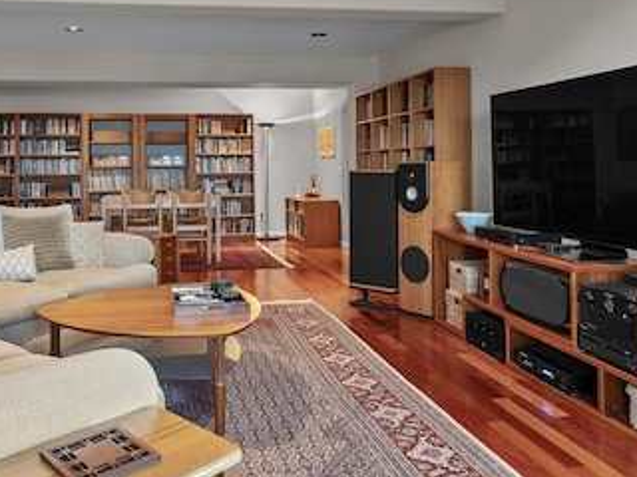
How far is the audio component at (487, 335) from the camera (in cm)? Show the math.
Edge pixels: (467, 311), (504, 362)
True size: about 37.5 cm
Apparent size = sqrt((504 - 467)^2 + (362 - 311)^2) = 63 px
Focal length: about 590 px
Depth = focal length * true size / apparent size = 590 * 37.5 / 63 = 351.2 cm
